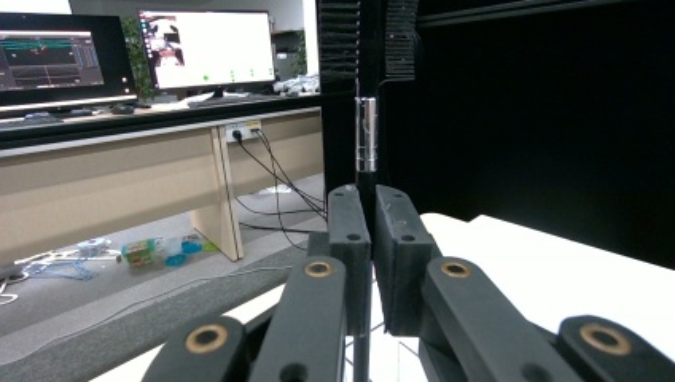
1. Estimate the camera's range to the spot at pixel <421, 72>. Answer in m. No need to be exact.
roughly 1.2 meters
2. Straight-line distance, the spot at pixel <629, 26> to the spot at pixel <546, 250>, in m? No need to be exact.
roughly 0.7 meters
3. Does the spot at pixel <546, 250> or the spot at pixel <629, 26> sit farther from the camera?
the spot at pixel <629, 26>
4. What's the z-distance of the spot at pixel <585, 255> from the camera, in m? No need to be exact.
roughly 0.4 meters
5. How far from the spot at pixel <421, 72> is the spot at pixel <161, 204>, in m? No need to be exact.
roughly 1.1 meters
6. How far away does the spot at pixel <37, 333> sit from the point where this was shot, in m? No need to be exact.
roughly 1.3 meters
